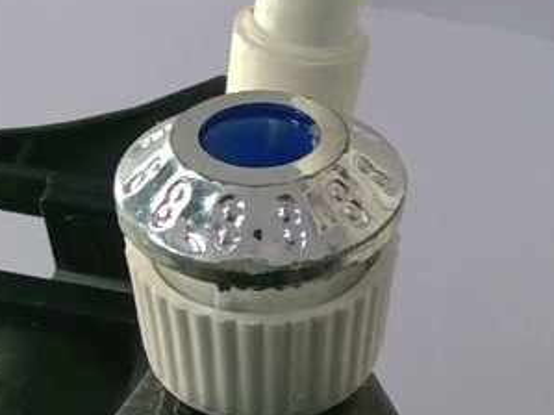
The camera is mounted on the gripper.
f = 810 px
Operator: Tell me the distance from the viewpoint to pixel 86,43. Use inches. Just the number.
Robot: 31.7
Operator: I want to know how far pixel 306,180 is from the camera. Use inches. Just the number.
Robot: 3.8
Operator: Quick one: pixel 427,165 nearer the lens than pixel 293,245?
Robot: No
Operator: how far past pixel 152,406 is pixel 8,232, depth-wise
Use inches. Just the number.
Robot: 22.6
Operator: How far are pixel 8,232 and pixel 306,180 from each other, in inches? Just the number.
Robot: 25.0
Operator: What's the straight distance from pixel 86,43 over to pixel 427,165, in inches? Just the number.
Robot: 13.8
